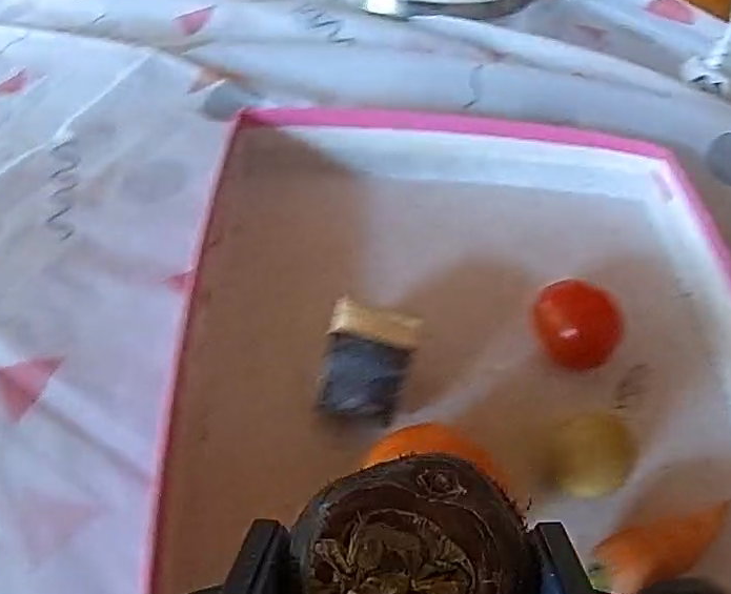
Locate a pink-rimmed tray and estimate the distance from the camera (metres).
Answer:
(726, 266), 0.219 metres

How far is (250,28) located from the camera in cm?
36.9

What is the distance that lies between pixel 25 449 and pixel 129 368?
0.044 m

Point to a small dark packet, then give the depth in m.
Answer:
(368, 361), 0.171 m

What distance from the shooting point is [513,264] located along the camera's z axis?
24.3cm

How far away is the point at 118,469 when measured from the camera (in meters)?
0.177

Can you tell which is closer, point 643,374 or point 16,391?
point 16,391

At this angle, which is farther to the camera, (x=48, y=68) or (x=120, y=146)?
(x=48, y=68)

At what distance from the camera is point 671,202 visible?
10.09 inches

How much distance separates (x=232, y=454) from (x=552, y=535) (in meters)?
0.107

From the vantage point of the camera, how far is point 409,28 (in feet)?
1.221

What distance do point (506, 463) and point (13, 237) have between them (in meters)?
0.212

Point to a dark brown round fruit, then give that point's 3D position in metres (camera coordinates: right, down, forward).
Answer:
(410, 576), at (0.007, 0.043, 0.094)

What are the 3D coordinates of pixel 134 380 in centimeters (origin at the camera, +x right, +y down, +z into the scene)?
(-7.5, 2.6, 19.9)

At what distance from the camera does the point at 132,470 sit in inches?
6.98

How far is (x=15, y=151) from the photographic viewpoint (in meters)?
0.283

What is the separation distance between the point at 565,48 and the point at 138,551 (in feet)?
1.111

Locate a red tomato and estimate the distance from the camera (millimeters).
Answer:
(579, 324), 200 millimeters

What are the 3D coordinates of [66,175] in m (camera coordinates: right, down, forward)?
(-0.136, -0.058, 0.271)

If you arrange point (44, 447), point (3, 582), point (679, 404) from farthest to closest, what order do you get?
1. point (679, 404)
2. point (44, 447)
3. point (3, 582)

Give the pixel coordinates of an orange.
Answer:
[426, 447]

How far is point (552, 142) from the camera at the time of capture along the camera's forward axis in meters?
0.266

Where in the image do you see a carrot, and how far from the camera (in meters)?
[668, 536], 0.155 meters
